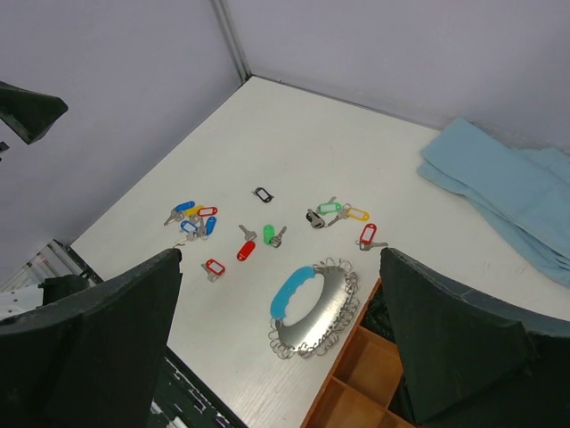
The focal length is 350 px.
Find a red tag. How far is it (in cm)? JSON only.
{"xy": [215, 267], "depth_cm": 70.5}
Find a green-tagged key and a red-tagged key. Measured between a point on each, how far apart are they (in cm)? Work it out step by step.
Green-tagged key: pixel (268, 229), depth ≈ 72.8 cm
Red-tagged key: pixel (369, 231), depth ≈ 67.3 cm
Gap across the image ≈ 19.7 cm
Depth gap = 72.8 - 67.3 = 5.5 cm
Total distance = sqrt(gap across the image^2 + depth gap^2) = sqrt(19.7^2 + 5.5^2) = 20.5 cm
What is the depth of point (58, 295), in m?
0.577
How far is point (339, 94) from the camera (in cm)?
91.8
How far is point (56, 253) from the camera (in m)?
0.830
